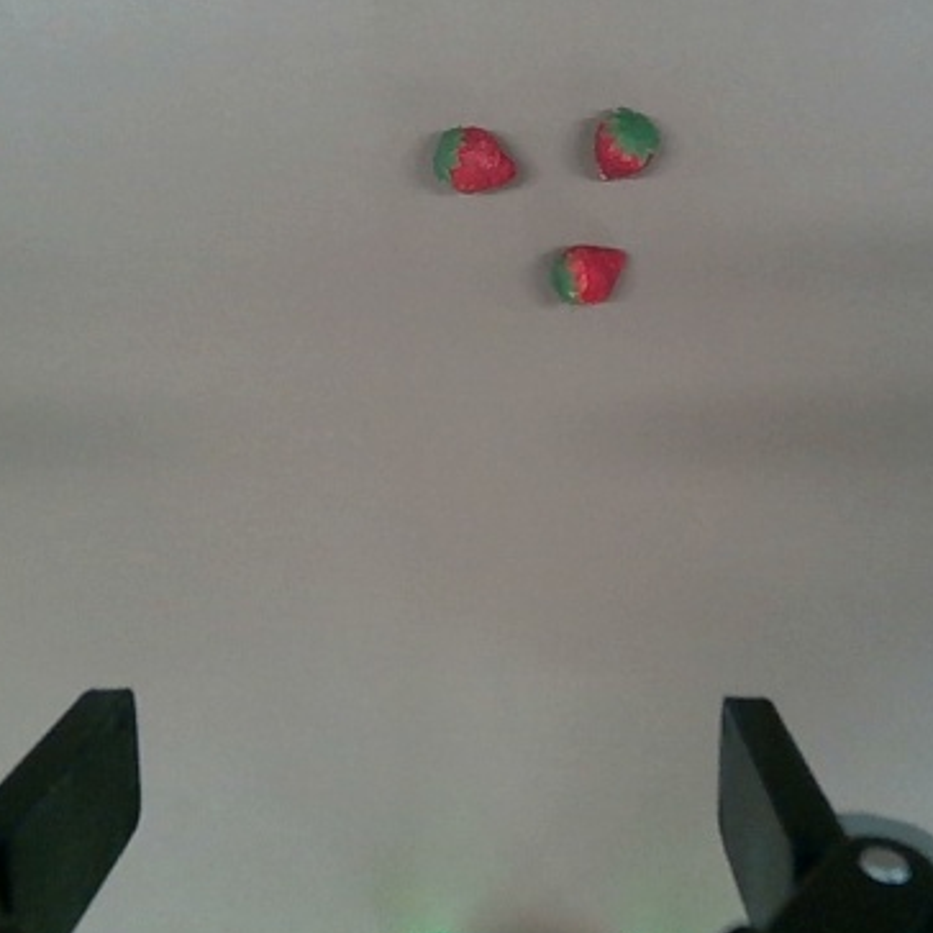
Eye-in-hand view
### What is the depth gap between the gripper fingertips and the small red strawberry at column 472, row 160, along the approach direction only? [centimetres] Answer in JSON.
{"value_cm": 33.3}

